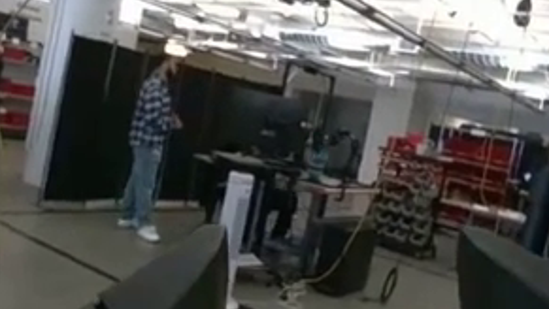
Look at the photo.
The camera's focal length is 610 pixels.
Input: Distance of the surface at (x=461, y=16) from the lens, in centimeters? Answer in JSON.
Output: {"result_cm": 442}
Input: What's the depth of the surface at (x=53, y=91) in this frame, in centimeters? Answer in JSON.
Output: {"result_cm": 447}
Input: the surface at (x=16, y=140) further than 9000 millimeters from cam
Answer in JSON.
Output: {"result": false}
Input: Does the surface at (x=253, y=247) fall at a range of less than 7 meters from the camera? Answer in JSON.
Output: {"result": true}
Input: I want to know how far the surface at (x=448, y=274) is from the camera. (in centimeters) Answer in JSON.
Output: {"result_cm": 454}
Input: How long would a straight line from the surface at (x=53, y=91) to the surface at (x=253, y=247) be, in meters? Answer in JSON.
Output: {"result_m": 1.97}
